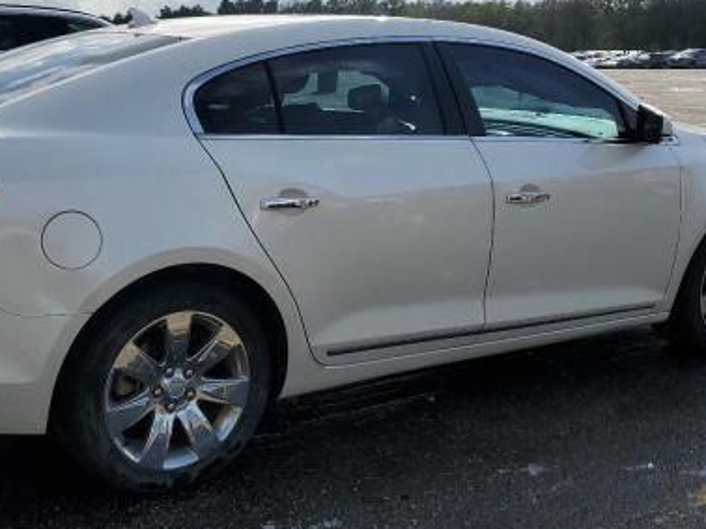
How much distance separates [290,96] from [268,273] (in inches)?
27.0

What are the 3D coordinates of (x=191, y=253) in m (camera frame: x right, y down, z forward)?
(-0.52, -0.04, 3.48)

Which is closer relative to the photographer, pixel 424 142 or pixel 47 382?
pixel 47 382

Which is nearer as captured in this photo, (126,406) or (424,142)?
(126,406)

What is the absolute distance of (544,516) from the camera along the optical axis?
3.70 metres

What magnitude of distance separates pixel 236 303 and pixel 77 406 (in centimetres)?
64

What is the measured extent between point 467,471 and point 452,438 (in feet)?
1.11

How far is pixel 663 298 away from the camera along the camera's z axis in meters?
5.21

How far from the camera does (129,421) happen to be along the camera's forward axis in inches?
138

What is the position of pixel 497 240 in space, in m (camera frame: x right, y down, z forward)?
(0.57, -0.10, 4.36)

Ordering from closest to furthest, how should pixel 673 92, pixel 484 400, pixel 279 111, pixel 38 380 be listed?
1. pixel 38 380
2. pixel 279 111
3. pixel 484 400
4. pixel 673 92

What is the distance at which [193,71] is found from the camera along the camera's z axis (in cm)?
373

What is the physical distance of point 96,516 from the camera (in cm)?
351

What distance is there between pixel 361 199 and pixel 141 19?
141 cm

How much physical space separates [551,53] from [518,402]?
5.04ft

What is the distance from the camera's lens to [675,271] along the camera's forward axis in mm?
5200

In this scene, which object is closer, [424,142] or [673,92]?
[424,142]

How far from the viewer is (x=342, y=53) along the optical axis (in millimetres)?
4139

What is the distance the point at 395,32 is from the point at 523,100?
0.68 m

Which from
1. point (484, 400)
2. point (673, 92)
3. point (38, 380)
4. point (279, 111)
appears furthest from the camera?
point (673, 92)

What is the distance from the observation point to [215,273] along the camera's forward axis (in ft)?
11.9

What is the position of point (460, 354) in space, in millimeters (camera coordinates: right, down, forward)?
(428, 359, 4412)

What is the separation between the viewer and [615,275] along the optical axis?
4.90 meters
